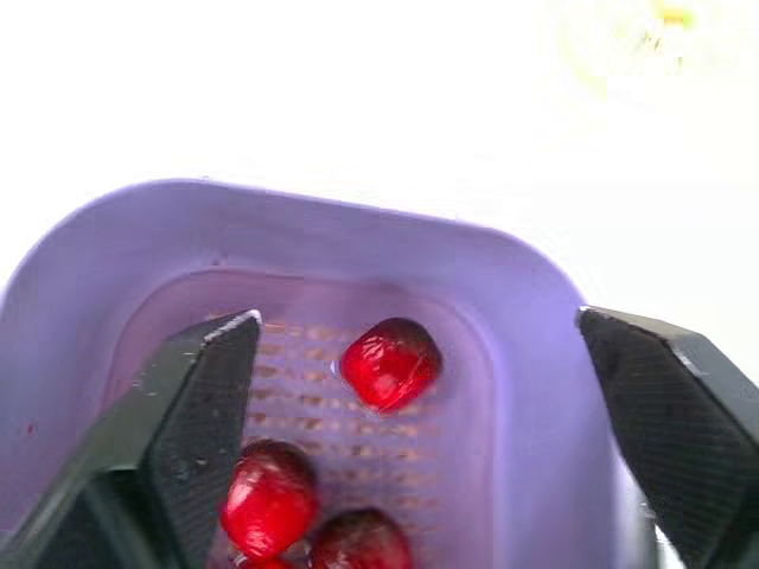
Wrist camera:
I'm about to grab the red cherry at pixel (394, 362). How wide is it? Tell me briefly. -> Best guess: 3.2 centimetres.
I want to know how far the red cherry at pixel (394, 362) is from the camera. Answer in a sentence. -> The camera is 15.5 centimetres from the red cherry at pixel (394, 362).
